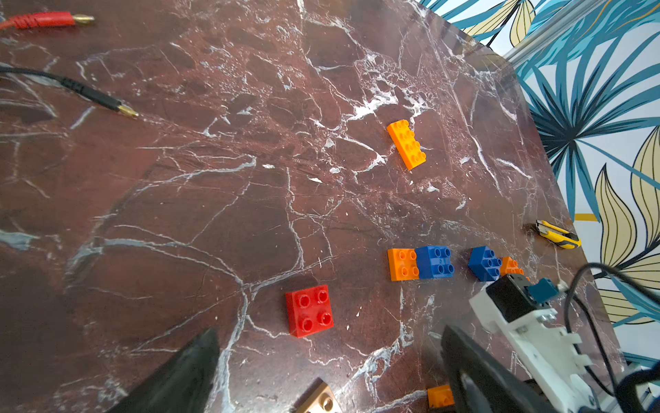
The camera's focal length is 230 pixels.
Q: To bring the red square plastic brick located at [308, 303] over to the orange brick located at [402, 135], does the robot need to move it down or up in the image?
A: up
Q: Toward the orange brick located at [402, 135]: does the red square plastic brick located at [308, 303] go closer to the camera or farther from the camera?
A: farther
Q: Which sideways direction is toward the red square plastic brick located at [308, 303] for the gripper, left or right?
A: left
